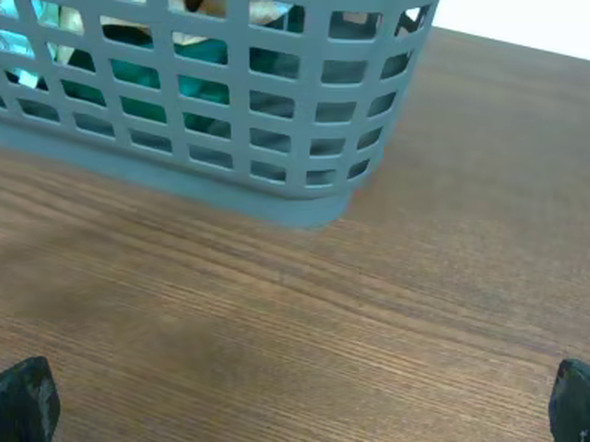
true distance pixel (217, 207) to pixel (159, 384): 12.3 cm.
extra depth of pixel (469, 245) over pixel (401, 51): 10.4 cm.
pixel (150, 301) depth: 27.6 cm.
straight-line distance pixel (253, 56) to pixel (469, 245): 19.0 cm.
range to pixel (575, 140): 42.2 cm.
camera range to pixel (159, 384): 24.4 cm.
pixel (217, 207) range from camera: 32.9 cm.
distance from pixel (575, 140) to pixel (401, 51): 28.0 cm.
